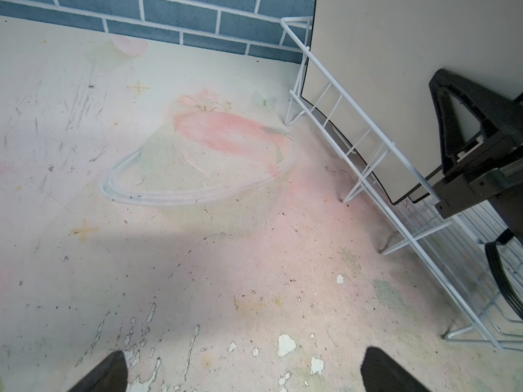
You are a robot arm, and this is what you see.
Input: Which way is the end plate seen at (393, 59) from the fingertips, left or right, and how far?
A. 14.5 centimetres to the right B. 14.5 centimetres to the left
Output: A
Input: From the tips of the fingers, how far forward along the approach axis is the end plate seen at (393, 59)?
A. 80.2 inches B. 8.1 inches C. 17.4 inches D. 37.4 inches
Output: B
